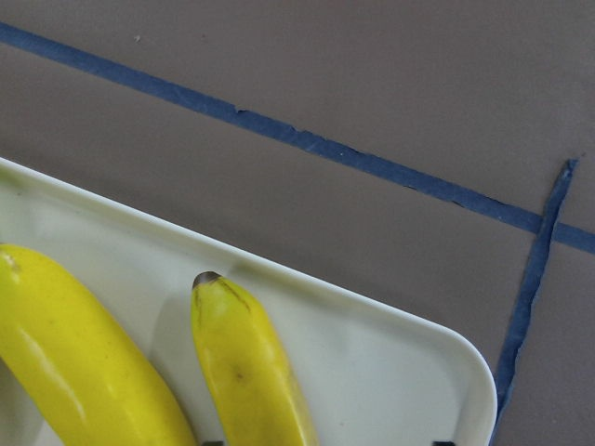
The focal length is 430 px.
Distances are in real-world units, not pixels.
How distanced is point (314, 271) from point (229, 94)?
0.325ft

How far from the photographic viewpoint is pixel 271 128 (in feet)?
0.713

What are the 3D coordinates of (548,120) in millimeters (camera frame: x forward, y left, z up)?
(222, -129, 54)

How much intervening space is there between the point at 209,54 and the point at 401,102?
0.331 feet

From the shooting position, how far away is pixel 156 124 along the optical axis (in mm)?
216

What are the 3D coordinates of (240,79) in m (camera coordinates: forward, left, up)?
(0.220, 0.029, 0.074)

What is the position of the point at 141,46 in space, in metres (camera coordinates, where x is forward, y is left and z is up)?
(0.220, 0.080, 0.091)

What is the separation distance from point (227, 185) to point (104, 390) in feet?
0.340

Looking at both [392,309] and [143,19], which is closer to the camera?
[392,309]

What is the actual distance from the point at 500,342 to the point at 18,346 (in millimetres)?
211

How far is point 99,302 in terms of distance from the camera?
0.663 ft

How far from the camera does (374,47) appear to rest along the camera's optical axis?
224mm

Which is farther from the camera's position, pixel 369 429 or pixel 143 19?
pixel 143 19

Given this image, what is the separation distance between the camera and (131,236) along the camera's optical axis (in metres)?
0.207

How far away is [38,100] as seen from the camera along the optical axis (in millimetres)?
215

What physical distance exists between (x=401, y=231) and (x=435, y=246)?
0.060 feet

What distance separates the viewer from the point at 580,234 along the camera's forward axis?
8.50 inches

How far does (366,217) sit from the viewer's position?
21.3 centimetres

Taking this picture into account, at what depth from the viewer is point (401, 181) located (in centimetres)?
21.6

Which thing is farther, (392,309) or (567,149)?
(567,149)

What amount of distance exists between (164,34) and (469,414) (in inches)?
9.36
